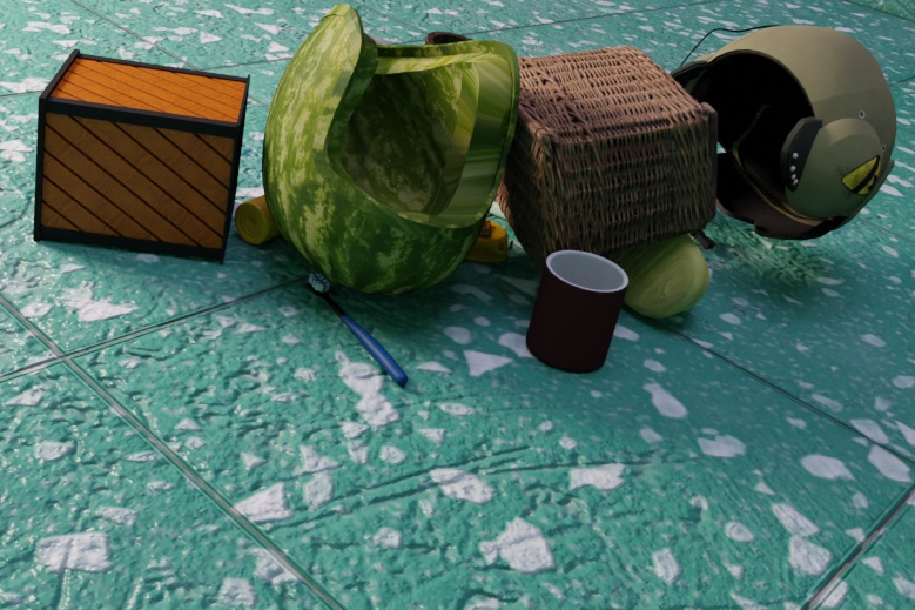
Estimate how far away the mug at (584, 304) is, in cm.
96.2
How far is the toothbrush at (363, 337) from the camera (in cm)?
92.9
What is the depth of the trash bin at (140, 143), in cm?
102.3
